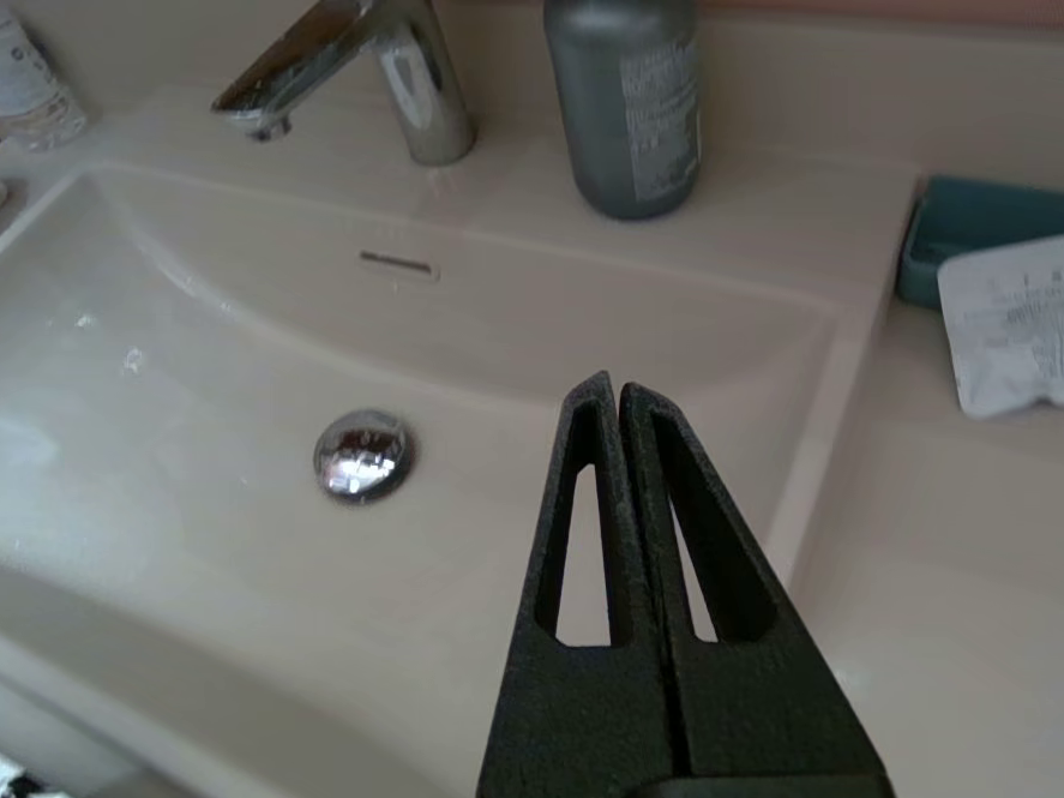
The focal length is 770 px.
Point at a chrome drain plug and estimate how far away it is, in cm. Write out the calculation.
Pixel: (364, 454)
Edges: (315, 472), (415, 439)
Size in the image = √((415 − 315)² + (472 − 439)²) = 105 px
Actual size ≈ 7.1 cm
Distance = focal length × actual size ÷ size in the image = 770 × 7.1 ÷ 105 = 52.1 cm
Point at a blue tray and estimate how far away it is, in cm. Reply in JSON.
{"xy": [1020, 228], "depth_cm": 40.5}
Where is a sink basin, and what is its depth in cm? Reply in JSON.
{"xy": [156, 360], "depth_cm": 60.5}
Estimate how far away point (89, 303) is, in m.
0.606
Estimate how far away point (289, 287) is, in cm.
58.1
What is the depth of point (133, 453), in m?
0.554
